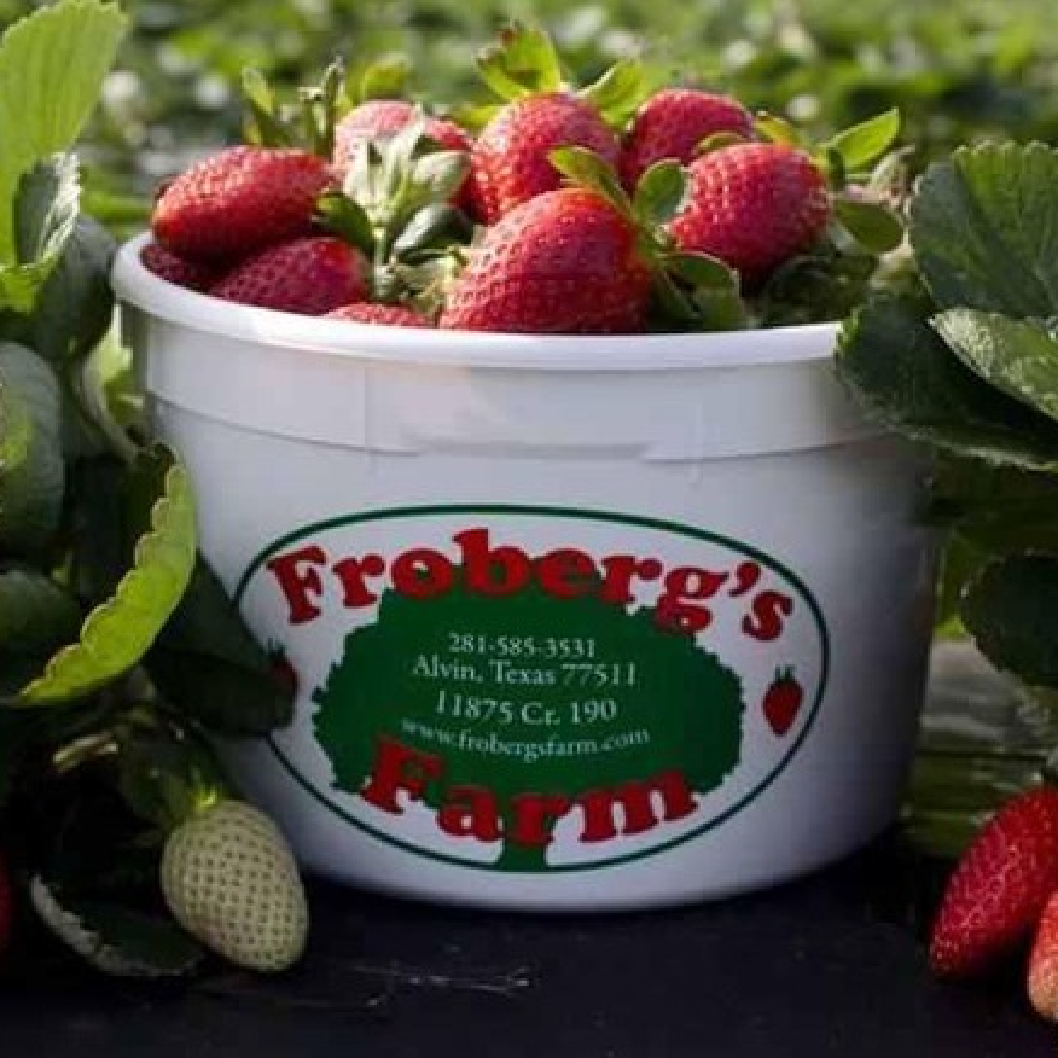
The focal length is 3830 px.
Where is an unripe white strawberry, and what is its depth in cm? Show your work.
Position in the image: (237, 887)
Opposite edges: (194, 820), (286, 967)
Size in pixels = sqrt((286 - 194)^2 + (967 - 820)^2) = 173 px
Real size: about 3.7 cm
Depth = focal length * real size / size in pixels = 3830 * 3.7 / 173 = 81.9 cm
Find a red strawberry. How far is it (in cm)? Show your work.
Position in the image: (554, 271)
Opposite edges: (448, 293), (638, 254)
Size in pixels = sqrt((638 - 448)^2 + (293 - 254)^2) = 194 px
Real size: about 4.2 cm
Depth = focal length * real size / size in pixels = 3830 * 4.2 / 194 = 82.9 cm
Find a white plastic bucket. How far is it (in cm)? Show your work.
Position in the image: (554, 593)
Opposite edges: (155, 426), (909, 737)
Size in pixels = sqrt((909 - 155)^2 + (737 - 426)^2) = 816 px
Real size: about 18.1 cm
Depth = focal length * real size / size in pixels = 3830 * 18.1 / 816 = 85.0 cm
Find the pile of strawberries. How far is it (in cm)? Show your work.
Position in the image: (513, 204)
Opposite edges: (158, 211), (882, 196)
Size in pixels = sqrt((882 - 158)^2 + (211 - 196)^2) = 724 px
Real size: about 16.3 cm
Depth = focal length * real size / size in pixels = 3830 * 16.3 / 724 = 86.2 cm
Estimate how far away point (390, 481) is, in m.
0.837
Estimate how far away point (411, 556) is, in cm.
83.9
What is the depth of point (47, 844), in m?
0.853
